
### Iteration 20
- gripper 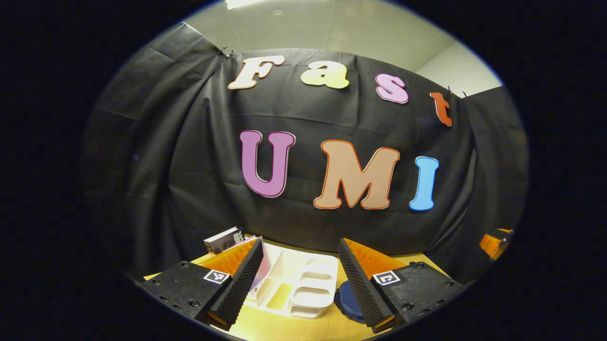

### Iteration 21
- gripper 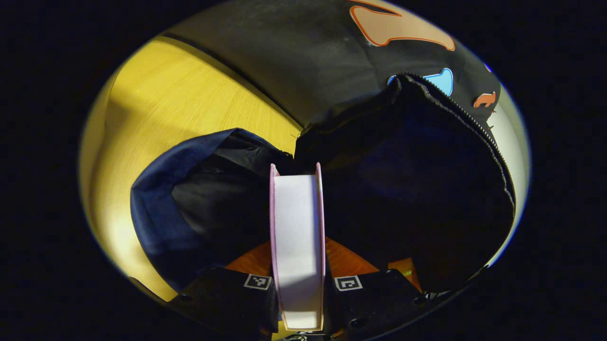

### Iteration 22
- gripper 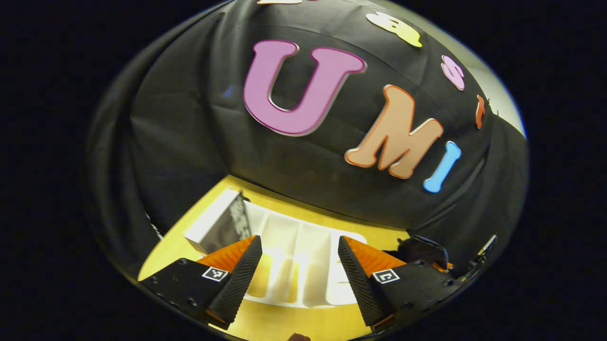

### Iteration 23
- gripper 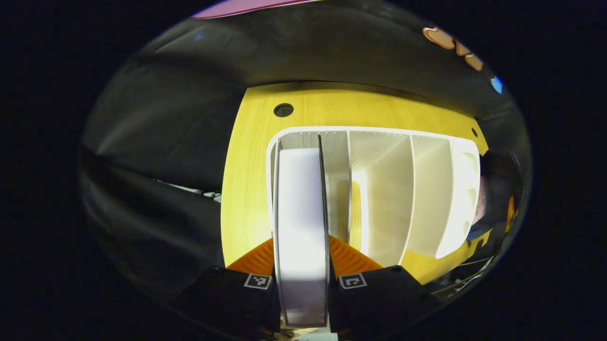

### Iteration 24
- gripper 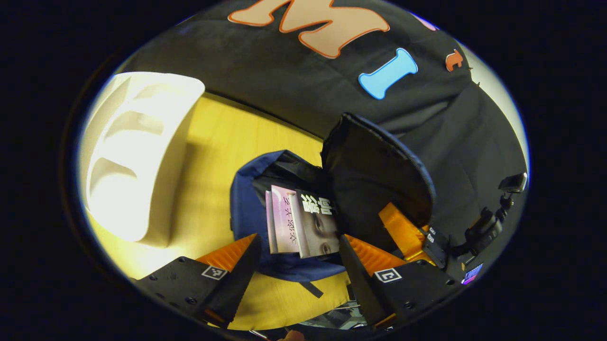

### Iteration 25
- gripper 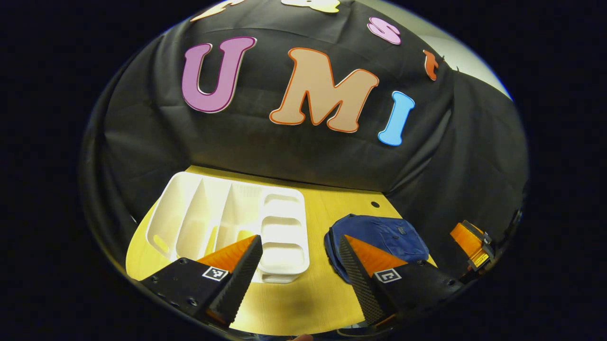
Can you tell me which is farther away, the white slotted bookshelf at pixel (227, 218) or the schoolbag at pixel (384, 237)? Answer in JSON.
{"estimate": "schoolbag"}
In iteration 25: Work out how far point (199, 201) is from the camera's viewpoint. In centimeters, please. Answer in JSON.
{"estimate_cm": 32.2}
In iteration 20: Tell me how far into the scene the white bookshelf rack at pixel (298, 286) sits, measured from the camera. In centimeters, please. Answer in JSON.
{"estimate_cm": 27.9}
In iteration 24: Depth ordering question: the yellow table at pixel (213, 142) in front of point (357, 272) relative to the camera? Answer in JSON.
{"estimate": false}
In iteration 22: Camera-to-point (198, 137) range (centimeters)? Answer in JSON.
{"estimate_cm": 42.7}
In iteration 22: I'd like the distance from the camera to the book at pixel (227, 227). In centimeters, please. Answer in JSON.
{"estimate_cm": 21.8}
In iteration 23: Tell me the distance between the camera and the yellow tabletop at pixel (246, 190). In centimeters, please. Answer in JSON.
{"estimate_cm": 31.7}
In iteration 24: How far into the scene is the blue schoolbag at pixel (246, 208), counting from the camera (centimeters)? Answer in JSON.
{"estimate_cm": 27.5}
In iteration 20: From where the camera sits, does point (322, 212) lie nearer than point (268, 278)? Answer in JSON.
{"estimate": false}
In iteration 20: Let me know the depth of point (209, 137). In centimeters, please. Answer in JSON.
{"estimate_cm": 66.6}
